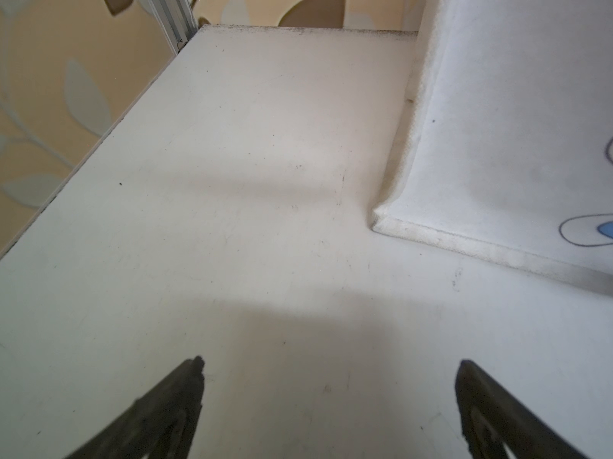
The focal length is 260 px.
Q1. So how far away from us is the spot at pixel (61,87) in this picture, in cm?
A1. 27.7 centimeters or so.

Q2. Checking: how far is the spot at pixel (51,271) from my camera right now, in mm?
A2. Estimated at 185 millimeters.

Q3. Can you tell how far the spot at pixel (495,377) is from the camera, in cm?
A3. It's about 12.1 centimeters away.

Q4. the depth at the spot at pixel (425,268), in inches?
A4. It's about 6.1 inches away.

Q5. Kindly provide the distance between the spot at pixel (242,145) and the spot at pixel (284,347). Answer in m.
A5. They're about 0.163 meters apart.

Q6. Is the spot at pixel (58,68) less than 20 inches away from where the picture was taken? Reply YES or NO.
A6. YES.

